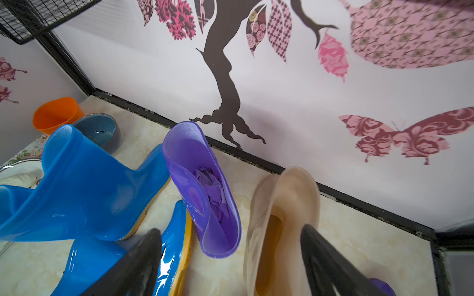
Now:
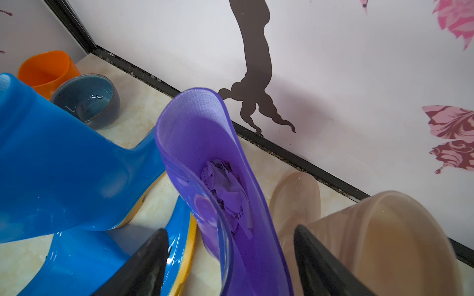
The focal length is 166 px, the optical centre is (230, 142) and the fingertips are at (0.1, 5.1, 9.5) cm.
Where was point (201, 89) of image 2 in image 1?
[186, 122]
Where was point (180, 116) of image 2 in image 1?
[175, 138]
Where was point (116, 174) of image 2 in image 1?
[126, 190]
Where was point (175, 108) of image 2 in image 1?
[172, 134]
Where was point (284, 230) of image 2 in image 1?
[259, 220]
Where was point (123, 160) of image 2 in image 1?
[131, 179]
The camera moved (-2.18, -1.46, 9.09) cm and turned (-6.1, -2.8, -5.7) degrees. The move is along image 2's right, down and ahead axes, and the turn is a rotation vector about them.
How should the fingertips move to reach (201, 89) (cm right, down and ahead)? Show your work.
Match in image 1: (186, 122)
Lens distortion: small
Without the rotation = (186, 122) rotated by (6.1, 2.8, 5.7) degrees = (197, 100)
Parallax in y = 100 - 89 = 11 px
Pixels from centre = 100 - 142 = -42 px
Depth = (focal length · move down - pixels from centre · move ahead) / parallax = (166 · (-1.46) - (-42) · 9.09) / 11 = (-242.36 - (-381.78)) / 11 = 139.42 / 11 = 12.7 cm
Right of the camera ≈ -2.3 cm
Down from the camera ≈ -3.8 cm
From the fingertips = (right, down, depth) - fingertips = (-2.3, -3.8, 12.7) - (0.1, 5.1, 9.5) = (-2.4, -8.9, 3.2) cm
Between the fingers? no
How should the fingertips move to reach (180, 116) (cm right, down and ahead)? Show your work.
Match in image 1: (175, 138)
Lens distortion: small
Without the rotation = (175, 138) rotated by (6.1, 2.8, 5.7) degrees = (185, 115)
Parallax in x = 185 - 180 = 5 px, too small to triangulate
Estimated depth ≈ 13.6 cm
Right of the camera = (x - centre x) · depth / focal length = (180 - 230) · 13.6 / 166 = -4.1 cm
Down from the camera = (y - centre y) · depth / focal length = (116 - 142) · 13.6 / 166 = -2.1 cm
From the fingertips = (right, down, depth) - fingertips = (-4.1, -2.1, 13.6) - (0.1, 5.1, 9.5) = (-4.2, -7.2, 4.1) cm
Between the fingers? no
